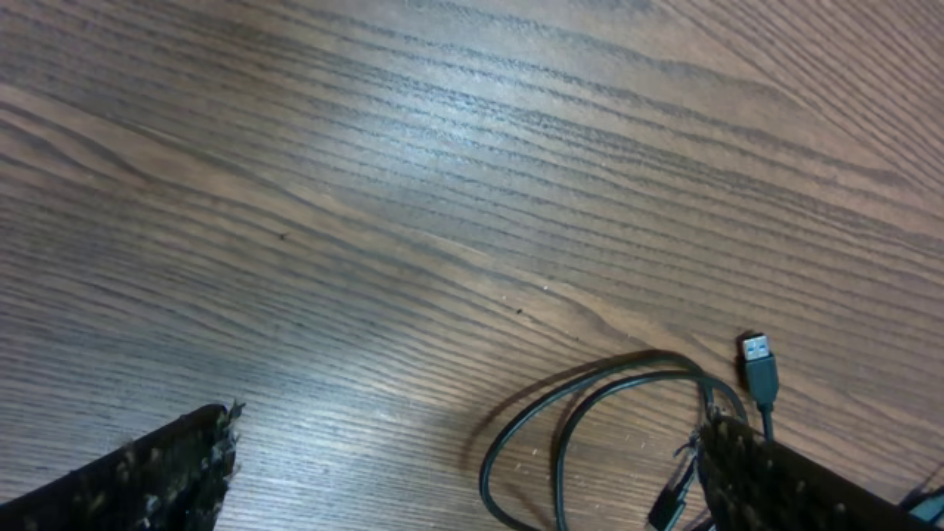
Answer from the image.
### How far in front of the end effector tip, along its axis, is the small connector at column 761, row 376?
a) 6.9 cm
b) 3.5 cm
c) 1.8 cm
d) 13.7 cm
d) 13.7 cm

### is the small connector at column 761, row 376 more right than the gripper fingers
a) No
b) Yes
b) Yes

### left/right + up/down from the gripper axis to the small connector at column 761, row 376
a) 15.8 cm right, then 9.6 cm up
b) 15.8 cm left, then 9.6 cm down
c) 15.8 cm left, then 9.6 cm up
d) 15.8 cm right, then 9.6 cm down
d) 15.8 cm right, then 9.6 cm down

